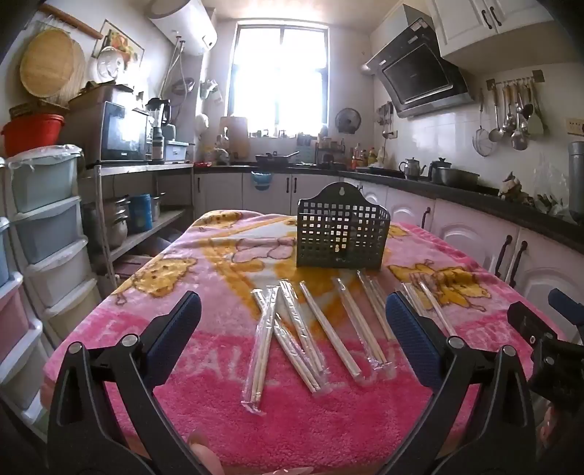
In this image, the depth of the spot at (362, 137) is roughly 89.4 inches.
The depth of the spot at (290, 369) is 7.8 inches.
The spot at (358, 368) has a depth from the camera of 7.6 inches.
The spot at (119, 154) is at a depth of 29.2 inches.
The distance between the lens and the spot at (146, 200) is 40.1 inches.
